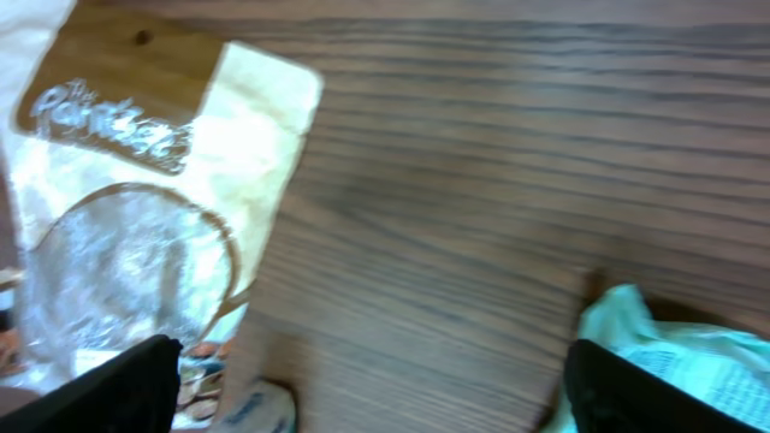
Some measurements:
Question: Could you work out how far sideways the hand needs to shift to line up with the green packet at 710,359? [cm]
Answer: Right 11.4 centimeters

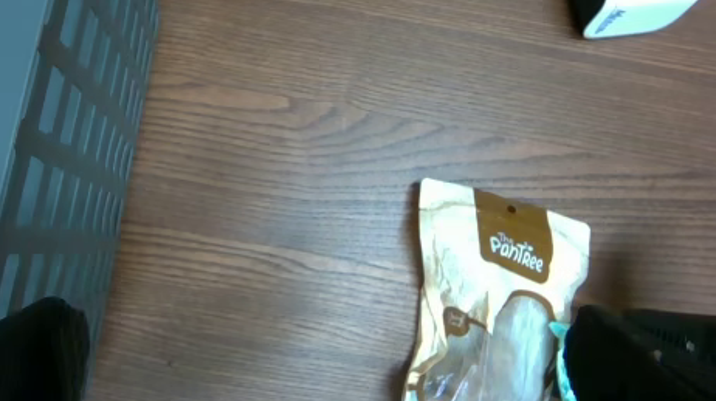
Question: Could you work out how far sideways the hand needs to shift to line up with the grey basket at 14,39? [cm]
Answer: Left 9.6 centimeters

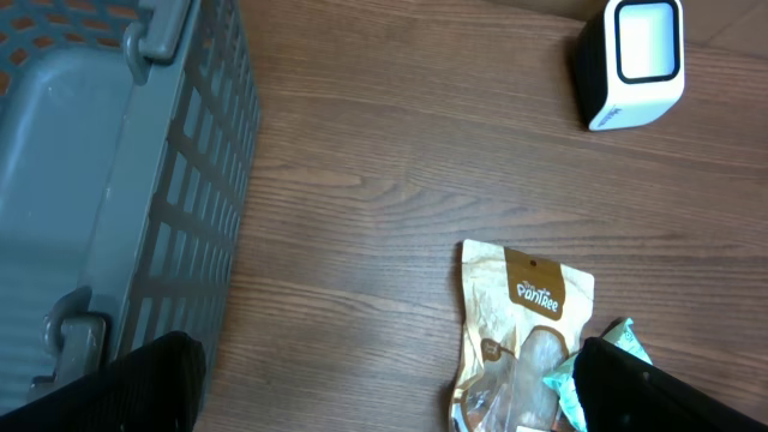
Question: Could you work out how far sideways the hand needs to shift to line up with the grey basket at 177,100? [cm]
Answer: Left 8.3 centimeters

